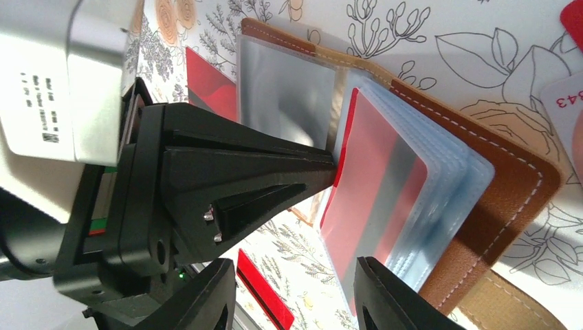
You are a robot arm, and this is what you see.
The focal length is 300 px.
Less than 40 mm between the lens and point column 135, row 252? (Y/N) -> N.
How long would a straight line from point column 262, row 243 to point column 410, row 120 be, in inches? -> Somewhere around 7.4 in.
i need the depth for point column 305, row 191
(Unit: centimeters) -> 14.7 cm or so.
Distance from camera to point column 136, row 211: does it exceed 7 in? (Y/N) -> N.
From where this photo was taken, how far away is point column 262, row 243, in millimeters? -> It's 253 mm away.
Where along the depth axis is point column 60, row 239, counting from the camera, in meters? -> Close to 0.111 m.
